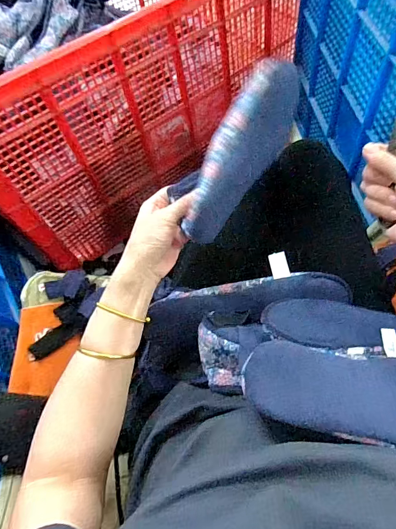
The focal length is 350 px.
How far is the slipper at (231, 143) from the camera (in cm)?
41.3
